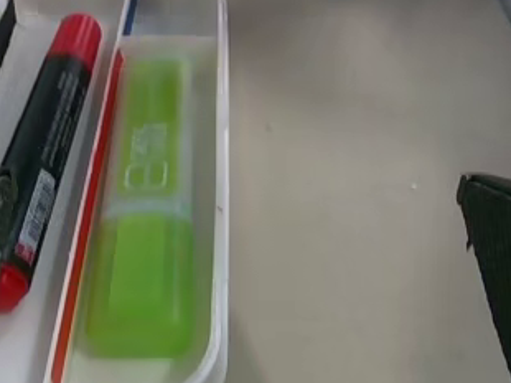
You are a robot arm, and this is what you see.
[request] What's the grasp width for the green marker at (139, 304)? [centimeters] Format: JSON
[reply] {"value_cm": 2.5}
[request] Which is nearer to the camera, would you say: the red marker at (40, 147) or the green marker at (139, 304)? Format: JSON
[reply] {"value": "green marker"}
